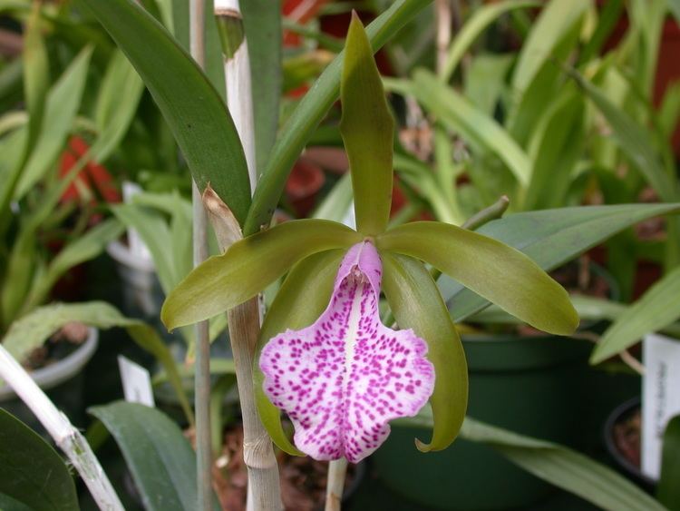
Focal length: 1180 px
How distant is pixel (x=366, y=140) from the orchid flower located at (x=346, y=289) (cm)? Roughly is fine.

That's roughly 3 cm.

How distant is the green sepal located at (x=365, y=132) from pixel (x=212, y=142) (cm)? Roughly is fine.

That's roughly 3 cm.

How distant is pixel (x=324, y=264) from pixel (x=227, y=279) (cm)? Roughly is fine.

That's roughly 3 cm.

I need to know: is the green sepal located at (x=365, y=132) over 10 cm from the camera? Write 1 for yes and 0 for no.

1

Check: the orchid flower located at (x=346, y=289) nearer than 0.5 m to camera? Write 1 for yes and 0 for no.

1

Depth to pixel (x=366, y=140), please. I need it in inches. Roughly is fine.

Its depth is about 10 in.

